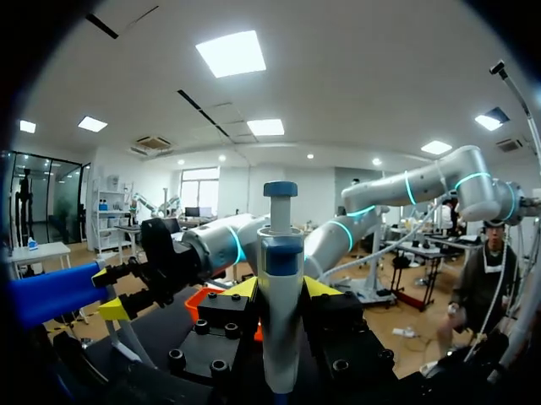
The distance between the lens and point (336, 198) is 5.19 metres.
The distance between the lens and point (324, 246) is 0.34 metres.
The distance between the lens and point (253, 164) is 5.37 metres.
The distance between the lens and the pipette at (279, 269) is 0.09 metres.
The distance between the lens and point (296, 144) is 3.67 metres.
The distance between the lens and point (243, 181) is 5.44 metres.
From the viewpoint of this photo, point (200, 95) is 1.87 metres away.
